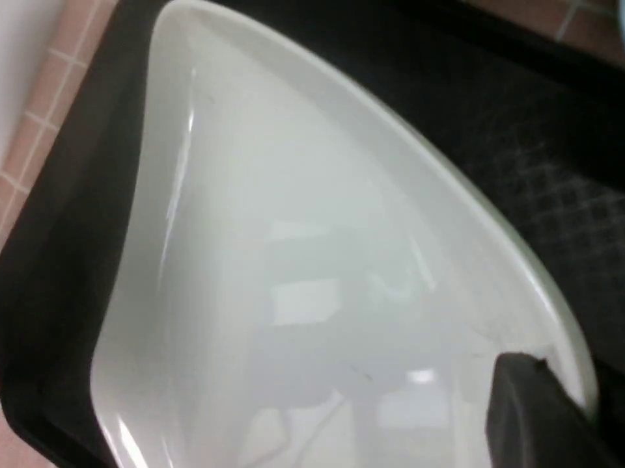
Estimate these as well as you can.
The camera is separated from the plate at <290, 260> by 28cm.
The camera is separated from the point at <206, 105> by 30cm.
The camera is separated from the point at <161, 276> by 31cm.
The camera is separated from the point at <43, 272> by 31cm.
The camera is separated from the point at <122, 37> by 30cm.
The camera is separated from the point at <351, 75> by 28cm.
